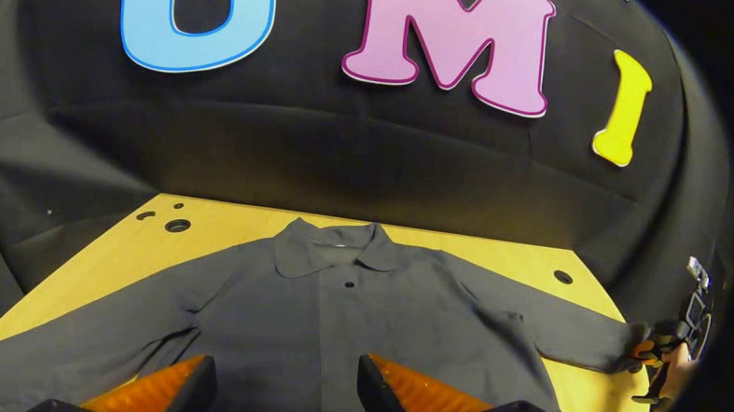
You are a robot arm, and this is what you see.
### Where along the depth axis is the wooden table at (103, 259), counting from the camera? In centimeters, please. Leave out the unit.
35.3

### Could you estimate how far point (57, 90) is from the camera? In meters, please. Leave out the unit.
0.344

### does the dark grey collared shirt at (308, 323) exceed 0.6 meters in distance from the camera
No.

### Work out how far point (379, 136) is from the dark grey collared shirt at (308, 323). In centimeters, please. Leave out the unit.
34.8

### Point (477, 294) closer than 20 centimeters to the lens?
No.

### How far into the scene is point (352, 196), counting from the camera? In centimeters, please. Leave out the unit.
58.2

